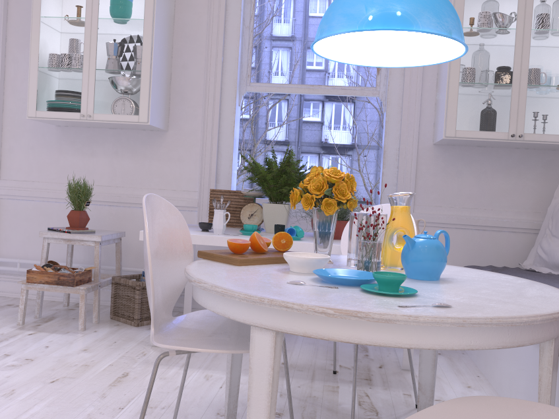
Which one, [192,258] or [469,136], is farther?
[469,136]

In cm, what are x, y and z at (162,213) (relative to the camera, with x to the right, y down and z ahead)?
(-37, 1, 186)

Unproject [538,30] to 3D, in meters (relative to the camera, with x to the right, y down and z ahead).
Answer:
(1.50, -1.03, 3.39)

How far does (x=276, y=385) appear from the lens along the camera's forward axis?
1386mm

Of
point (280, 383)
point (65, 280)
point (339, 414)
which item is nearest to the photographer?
point (339, 414)

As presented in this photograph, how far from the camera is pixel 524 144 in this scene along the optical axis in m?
3.56

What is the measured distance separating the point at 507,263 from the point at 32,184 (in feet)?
10.8

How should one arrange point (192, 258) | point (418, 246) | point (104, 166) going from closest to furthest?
1. point (418, 246)
2. point (192, 258)
3. point (104, 166)

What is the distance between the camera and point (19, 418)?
2102 mm

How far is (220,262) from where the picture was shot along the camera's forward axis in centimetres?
190

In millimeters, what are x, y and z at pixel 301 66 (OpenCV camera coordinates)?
(152, -995, 4085)

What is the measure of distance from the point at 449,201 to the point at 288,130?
371cm

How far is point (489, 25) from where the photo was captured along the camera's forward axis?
3.42m

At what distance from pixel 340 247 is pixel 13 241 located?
2628 mm

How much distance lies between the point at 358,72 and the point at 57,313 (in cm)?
256

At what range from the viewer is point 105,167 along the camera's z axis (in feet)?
13.5

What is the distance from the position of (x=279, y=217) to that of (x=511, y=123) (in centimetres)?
145

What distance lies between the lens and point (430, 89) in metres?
3.85

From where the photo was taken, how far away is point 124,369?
2.72 m

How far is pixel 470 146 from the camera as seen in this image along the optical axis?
3.83 m

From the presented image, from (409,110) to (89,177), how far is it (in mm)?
2256

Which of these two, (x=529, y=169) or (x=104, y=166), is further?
(x=104, y=166)
